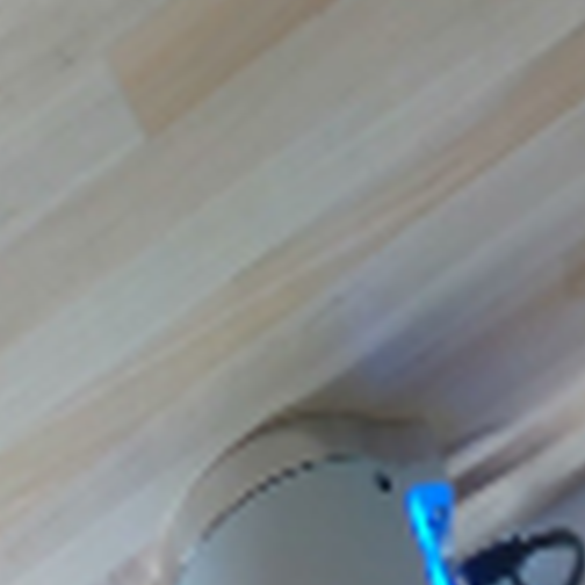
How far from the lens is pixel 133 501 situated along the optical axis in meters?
0.446

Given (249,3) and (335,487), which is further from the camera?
(335,487)

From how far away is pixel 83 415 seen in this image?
0.399m

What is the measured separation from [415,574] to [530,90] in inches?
7.27

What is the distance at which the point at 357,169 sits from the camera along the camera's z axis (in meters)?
0.370

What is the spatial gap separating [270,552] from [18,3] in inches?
9.29

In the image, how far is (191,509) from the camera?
1.493 ft

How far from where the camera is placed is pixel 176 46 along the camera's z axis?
1.019 feet

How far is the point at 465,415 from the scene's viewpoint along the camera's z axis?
1.646 feet

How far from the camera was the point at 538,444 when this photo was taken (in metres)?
0.542

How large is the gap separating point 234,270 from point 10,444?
4.60 inches

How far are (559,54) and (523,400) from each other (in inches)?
7.36

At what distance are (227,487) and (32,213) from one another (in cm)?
16.4

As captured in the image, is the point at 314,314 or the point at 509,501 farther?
the point at 509,501

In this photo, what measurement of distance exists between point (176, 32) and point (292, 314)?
0.430 ft

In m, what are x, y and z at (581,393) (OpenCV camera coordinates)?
(0.168, 0.044, 0.526)

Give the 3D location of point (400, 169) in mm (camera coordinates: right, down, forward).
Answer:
(46, -39, 378)

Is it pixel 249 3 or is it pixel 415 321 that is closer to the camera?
pixel 249 3

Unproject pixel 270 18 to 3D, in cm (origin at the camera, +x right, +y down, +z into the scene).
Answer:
(-0.8, -7.3, 31.6)

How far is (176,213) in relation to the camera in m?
0.352

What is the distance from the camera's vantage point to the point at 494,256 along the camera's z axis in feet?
1.411
